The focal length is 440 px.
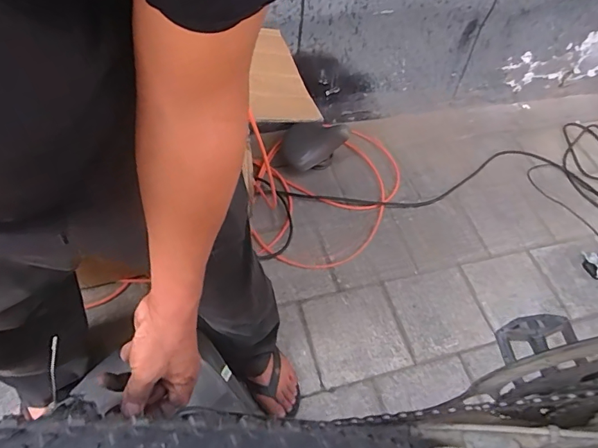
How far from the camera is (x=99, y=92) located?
320mm

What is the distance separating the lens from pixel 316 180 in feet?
4.820

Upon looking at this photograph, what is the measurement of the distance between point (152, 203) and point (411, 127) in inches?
52.91

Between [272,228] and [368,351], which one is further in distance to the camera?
[272,228]

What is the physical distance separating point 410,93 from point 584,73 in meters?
0.776

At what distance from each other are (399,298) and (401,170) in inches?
19.14

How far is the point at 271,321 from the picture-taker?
1.004m

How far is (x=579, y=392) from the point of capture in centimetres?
32.6

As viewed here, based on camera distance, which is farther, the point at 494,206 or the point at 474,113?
the point at 474,113

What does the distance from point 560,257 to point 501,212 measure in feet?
0.754

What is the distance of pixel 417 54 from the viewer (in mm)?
1455

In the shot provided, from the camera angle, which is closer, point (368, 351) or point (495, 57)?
point (368, 351)

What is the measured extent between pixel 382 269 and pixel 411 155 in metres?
0.501

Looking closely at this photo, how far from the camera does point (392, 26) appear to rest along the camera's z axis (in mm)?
1335

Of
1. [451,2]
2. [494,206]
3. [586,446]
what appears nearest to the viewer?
[586,446]

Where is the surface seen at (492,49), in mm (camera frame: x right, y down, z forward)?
(685, -617, 1531)

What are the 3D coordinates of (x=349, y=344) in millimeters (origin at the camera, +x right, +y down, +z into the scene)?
(132, 316, 1143)

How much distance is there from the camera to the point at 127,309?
3.817ft

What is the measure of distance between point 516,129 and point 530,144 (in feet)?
0.258

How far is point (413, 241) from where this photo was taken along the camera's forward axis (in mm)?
1372

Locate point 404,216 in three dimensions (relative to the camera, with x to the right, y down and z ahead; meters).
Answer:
(0.341, -0.024, 1.410)

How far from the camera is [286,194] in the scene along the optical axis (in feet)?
4.565

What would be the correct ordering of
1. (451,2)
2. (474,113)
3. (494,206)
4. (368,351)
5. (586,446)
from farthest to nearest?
(474,113)
(494,206)
(451,2)
(368,351)
(586,446)
